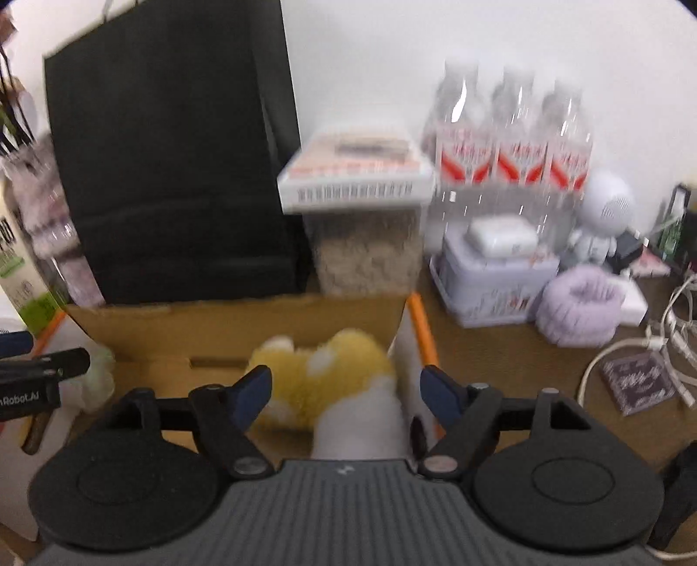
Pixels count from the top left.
Along the camera's optical axis, how much farther is pixel (513, 42) than pixel (328, 361) in inches?
Answer: 1.2
Along the camera's optical axis, how much farther is pixel (88, 279) than the yellow-and-white plush toy at (331, 388) in inches?
Answer: 5.4
Along the camera's optical axis, how much farther is pixel (442, 28) than pixel (411, 545) in inches?
Answer: 7.5
Along the camera's optical axis, how much farther is pixel (314, 292) than pixel (398, 396) in inches?
Answer: 5.0
